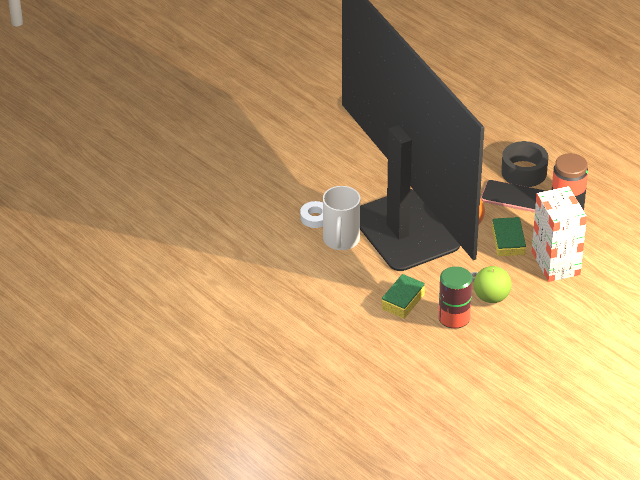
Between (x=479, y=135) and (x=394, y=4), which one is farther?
(x=394, y=4)

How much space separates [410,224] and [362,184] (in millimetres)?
176

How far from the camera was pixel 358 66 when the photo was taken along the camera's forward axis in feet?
14.20

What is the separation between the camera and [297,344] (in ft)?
13.64

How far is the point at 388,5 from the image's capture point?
5.00m

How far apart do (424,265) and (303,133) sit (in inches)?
20.09

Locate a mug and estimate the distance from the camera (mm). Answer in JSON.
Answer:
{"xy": [341, 217], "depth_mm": 4294}

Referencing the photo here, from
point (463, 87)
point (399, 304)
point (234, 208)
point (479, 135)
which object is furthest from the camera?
point (463, 87)

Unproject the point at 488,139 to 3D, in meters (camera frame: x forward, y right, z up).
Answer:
(4.626, 0.383, 0.229)

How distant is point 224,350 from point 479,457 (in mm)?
581

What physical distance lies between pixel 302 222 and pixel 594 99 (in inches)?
31.33

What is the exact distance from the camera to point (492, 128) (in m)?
4.65

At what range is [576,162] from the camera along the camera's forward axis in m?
4.35

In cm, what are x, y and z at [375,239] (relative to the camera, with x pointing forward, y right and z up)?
(437.0, 11.9, 0.1)

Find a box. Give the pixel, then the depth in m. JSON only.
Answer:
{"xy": [558, 234], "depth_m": 4.194}

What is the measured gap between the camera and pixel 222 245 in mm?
4375

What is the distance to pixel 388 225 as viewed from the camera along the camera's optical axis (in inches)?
173.09

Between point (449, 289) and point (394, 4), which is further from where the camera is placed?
point (394, 4)

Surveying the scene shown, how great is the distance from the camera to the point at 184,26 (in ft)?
16.23
